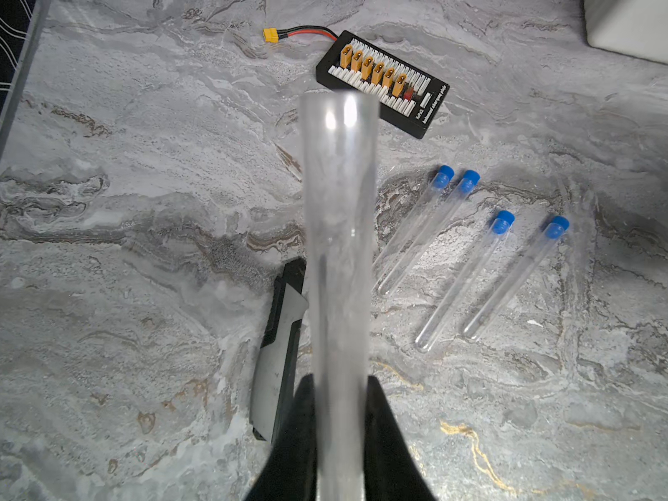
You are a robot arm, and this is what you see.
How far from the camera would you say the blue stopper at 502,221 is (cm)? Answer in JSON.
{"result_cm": 27.5}
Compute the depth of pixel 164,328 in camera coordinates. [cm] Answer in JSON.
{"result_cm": 25.5}
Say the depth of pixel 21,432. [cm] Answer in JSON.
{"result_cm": 23.3}
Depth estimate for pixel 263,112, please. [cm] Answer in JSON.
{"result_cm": 31.4}
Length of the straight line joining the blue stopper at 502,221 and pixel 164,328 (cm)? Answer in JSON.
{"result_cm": 33.1}
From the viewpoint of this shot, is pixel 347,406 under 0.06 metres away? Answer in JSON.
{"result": false}
